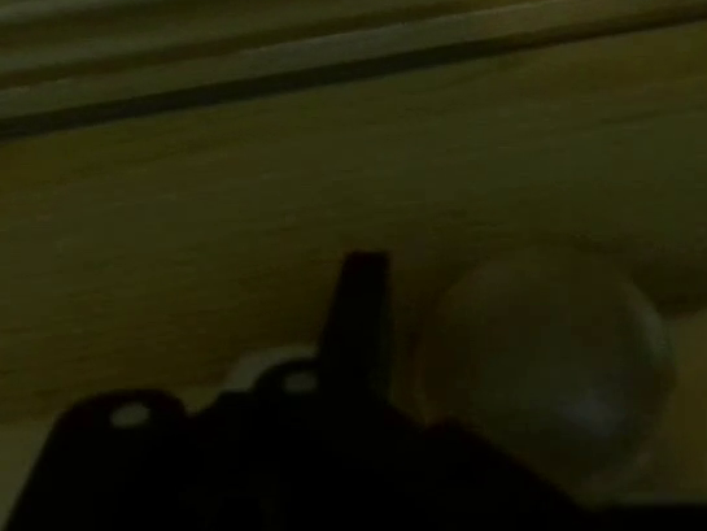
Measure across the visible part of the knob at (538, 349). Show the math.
Actual span ≈ 4.3 cm
Edges: (439, 295), (661, 417)
Span in pixels = sqrt((661 - 439)^2 + (417 - 295)^2) = 253 px
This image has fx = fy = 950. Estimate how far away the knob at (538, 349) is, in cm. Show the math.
Distance = focal length * actual span / span in pixels = 950 * 4.3 / 253 = 16.1 cm
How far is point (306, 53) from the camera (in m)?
0.205
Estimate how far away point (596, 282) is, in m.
0.170
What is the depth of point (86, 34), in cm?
19.7
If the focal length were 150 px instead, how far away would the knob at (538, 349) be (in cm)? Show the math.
Distance = focal length * actual span / span in pixels = 150 * 4.3 / 253 = 2.5 cm
